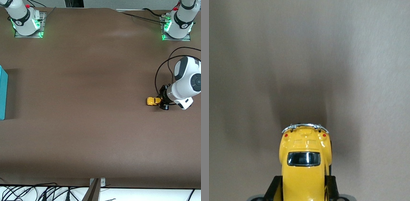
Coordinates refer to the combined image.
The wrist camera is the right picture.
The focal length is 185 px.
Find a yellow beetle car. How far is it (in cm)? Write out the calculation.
Pixel: (304, 164)
Opposite edges: (282, 175), (324, 175)
Apparent span = 324 - 282 = 42 px
Actual span: about 3.3 cm
Depth = focal length * actual span / apparent span = 185 * 3.3 / 42 = 14.5 cm
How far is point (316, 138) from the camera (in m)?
0.15
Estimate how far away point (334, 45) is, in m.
0.17
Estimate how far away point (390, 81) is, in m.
0.17
